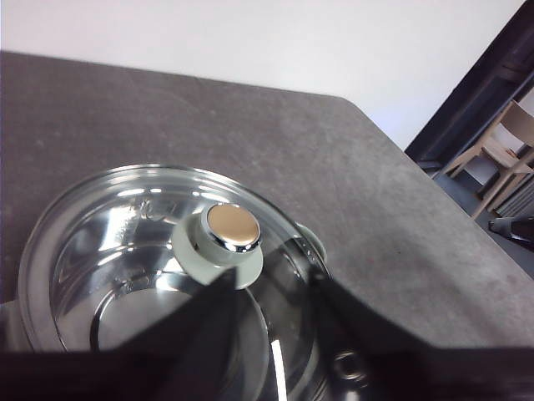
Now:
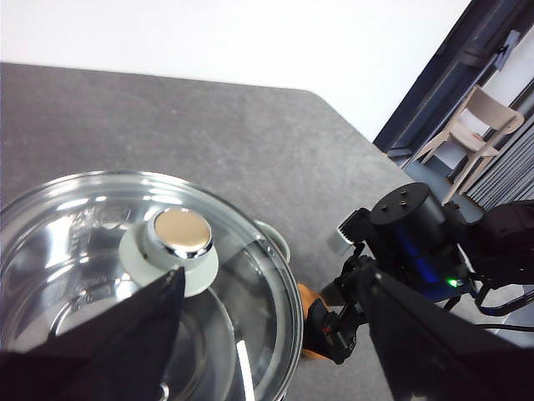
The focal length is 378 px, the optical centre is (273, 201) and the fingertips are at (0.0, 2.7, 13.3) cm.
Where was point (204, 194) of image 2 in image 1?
[247, 193]
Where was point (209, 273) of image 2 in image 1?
[255, 269]
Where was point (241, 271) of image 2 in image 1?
[278, 272]
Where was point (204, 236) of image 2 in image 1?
[252, 231]
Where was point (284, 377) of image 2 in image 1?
[320, 384]
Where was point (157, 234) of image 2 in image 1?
[209, 226]
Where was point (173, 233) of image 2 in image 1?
[225, 226]
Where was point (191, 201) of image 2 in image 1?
[235, 200]
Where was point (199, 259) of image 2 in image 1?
[247, 254]
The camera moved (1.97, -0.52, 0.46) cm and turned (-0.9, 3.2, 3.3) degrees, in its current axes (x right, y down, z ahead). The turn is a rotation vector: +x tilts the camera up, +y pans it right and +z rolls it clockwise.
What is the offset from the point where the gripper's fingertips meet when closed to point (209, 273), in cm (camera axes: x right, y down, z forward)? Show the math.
Same point in image 1: (255, 269)
Lens distortion: small
Without the rotation = (255, 269) rotated by (0.9, -3.2, -3.3) degrees = (238, 265)
Disparity in x = 238 − 209 = 29 px
Pixels from centre = 238 − 273 = -35 px
Depth = (focal length × move right − pixels from centre × move ahead) ÷ disparity = (378 × 1.97 − (-35) × 0.46) ÷ 29 = (744.66 − (-16.1)) ÷ 29 = 760.76 ÷ 29 = 26.2 cm
Right of the camera = (x − centre x) × depth ÷ focal length = (209 − 273) × 26.2 ÷ 378 = -4.4 cm
Down from the camera = (y − centre y) × depth ÷ focal length = (273 − 201) × 26.2 ÷ 378 = 5.0 cm
Offset = (right, down, depth) − fingertips = (-4.4, 5.0, 26.2) − (0.0, 2.7, 13.3) = (-4.4, 2.3, 12.9) cm
Between the fingers? no
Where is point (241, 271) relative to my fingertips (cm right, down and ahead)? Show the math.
Same point in image 1: (278, 272)
Lens distortion: small
Without the rotation = (278, 272) rotated by (0.9, -3.2, -3.3) degrees = (261, 266)
Disparity in x = 261 − 241 = 20 px
Pixels from centre = 261 − 273 = -12 px
Depth = (focal length × move right − pixels from centre × move ahead) ÷ disparity = (378 × 1.97 − (-12) × 0.46) ÷ 20 = (744.66 − (-5.52)) ÷ 20 = 750.18 ÷ 20 = 37.5 cm
Right of the camera = (x − centre x) × depth ÷ focal length = (241 − 273) × 37.5 ÷ 378 = -3.2 cm
Down from the camera = (y − centre y) × depth ÷ focal length = (271 − 201) × 37.5 ÷ 378 = 6.9 cm
Offset = (right, down, depth) − fingertips = (-3.2, 6.9, 37.5) − (0.0, 2.7, 13.3) = (-3.2, 4.2, 24.2) cm
Between the fingers? no
